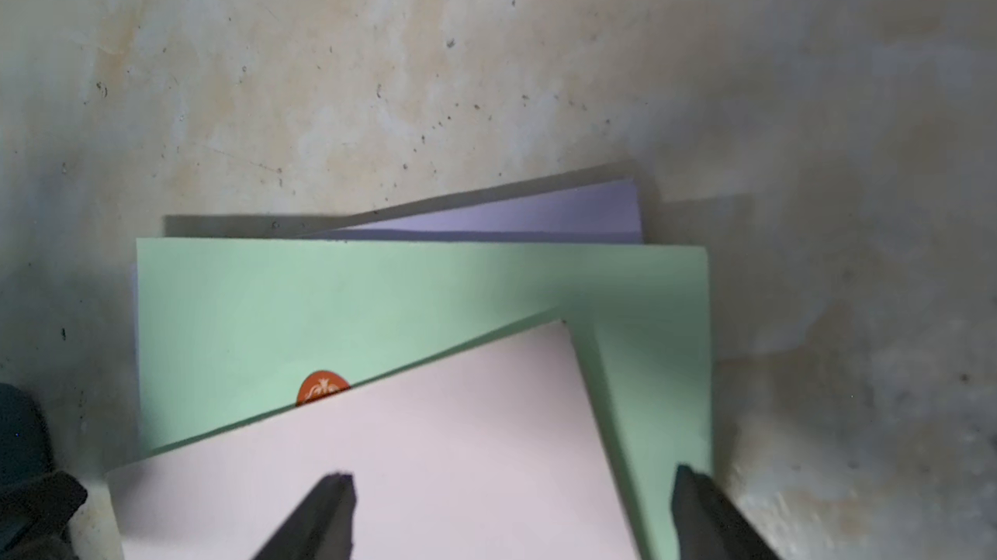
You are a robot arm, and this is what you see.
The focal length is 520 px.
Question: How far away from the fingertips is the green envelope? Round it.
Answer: Looks like 12 centimetres.

